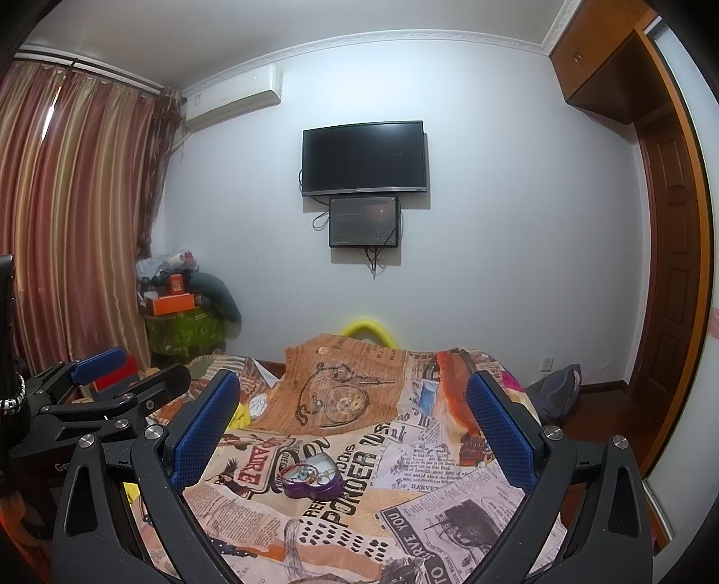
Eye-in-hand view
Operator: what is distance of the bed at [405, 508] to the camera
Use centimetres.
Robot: 33.4 centimetres
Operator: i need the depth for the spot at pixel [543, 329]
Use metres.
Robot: 1.433 metres
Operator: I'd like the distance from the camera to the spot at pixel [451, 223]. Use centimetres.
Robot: 146.7 centimetres
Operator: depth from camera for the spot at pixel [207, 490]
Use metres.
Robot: 0.331 metres
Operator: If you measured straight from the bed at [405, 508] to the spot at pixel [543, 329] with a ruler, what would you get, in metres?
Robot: 1.576 metres
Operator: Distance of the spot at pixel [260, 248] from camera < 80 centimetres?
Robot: no
